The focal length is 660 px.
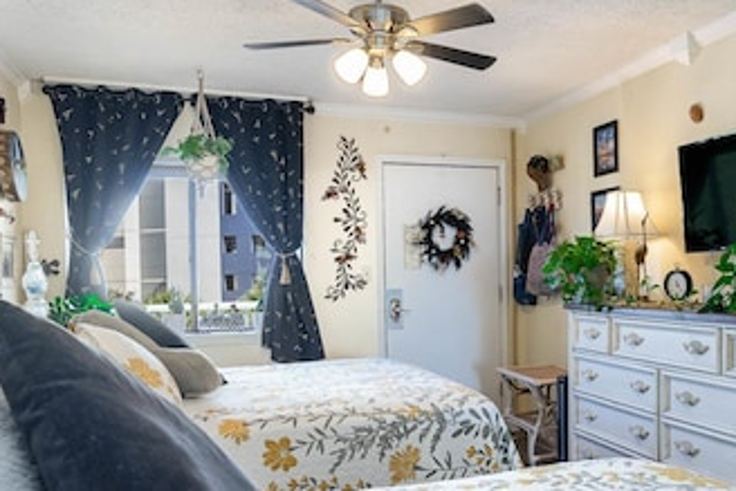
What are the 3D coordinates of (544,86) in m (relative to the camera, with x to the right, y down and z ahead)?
(1.20, -1.06, 4.45)

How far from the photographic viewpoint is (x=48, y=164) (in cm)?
460

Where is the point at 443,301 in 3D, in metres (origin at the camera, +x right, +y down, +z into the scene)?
(0.61, 0.45, 5.12)

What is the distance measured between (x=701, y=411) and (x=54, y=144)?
163 inches

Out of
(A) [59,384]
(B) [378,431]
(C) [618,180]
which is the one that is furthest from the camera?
(C) [618,180]

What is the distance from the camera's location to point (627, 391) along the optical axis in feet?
10.2

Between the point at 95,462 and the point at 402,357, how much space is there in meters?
4.49

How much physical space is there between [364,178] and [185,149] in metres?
1.33

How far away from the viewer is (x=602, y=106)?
14.1 feet

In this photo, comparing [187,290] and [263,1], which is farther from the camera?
[187,290]

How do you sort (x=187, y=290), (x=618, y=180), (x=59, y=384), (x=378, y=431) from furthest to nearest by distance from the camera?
1. (x=187, y=290)
2. (x=618, y=180)
3. (x=378, y=431)
4. (x=59, y=384)

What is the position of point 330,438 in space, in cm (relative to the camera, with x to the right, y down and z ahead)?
(-13, 70, 238)

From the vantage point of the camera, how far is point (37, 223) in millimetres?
4559

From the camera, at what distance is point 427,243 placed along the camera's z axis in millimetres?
5107

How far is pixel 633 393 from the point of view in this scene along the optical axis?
307 cm

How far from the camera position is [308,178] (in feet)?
16.3

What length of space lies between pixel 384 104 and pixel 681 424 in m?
3.12

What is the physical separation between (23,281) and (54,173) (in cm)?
85

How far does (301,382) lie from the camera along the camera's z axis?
3.18m

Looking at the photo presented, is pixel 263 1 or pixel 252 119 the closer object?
pixel 263 1

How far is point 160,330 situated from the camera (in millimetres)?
3205

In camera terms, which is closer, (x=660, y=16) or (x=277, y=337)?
(x=660, y=16)

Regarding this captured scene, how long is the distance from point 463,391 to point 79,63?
307cm
